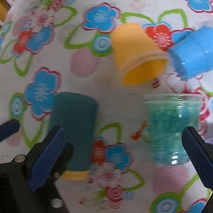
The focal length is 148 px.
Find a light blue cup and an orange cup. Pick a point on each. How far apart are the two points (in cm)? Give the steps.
Light blue cup: at (200, 50), depth ≈ 16.9 cm
Orange cup: at (136, 54), depth ≈ 16.3 cm
Offset in the image plane ≈ 8.6 cm
Depth offset = 16.9 - 16.3 = 0.6 cm
Distance = √(offset in the image plane² + depth offset²) = √(8.6² + 0.6²) = 8.6 cm
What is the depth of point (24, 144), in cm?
21.2
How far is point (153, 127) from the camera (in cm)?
16.2
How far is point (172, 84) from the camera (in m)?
0.219
